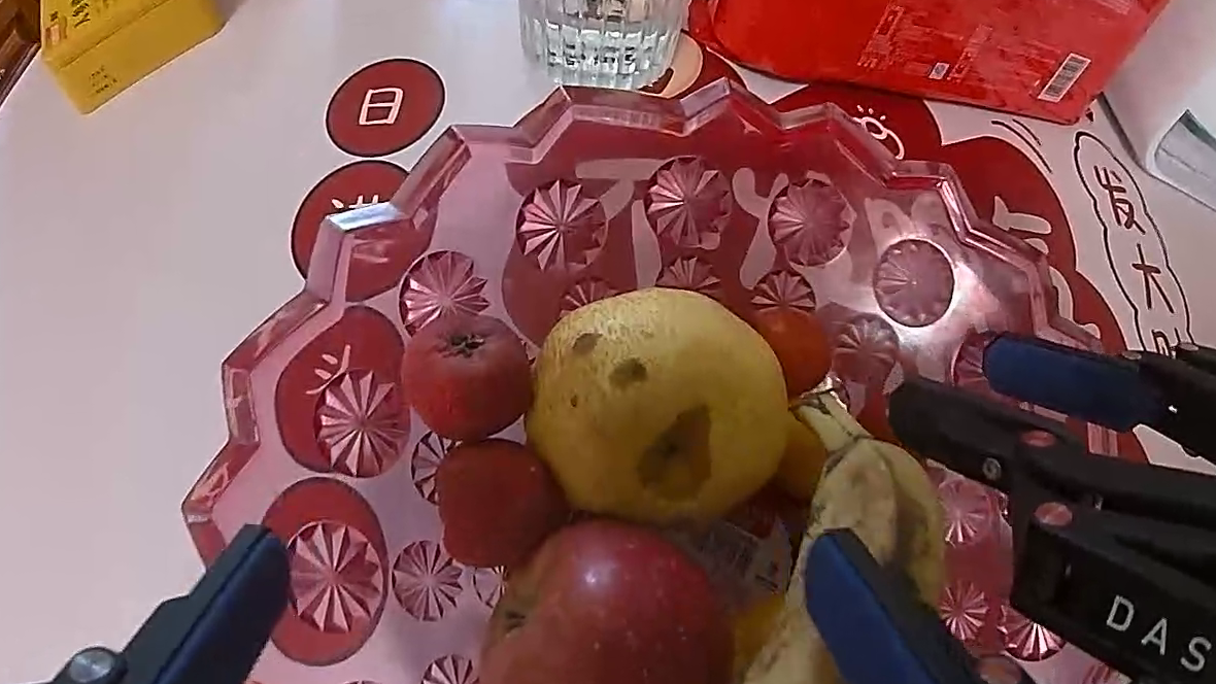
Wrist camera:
If you stood in front of the camera looking at it, would the yellow tin at column 127, row 5 be on your left?
1. yes
2. no
2.
To put the yellow tin at column 127, row 5 dead centre, is aiming the camera a bit more to the right the correct fix?
1. yes
2. no
2.
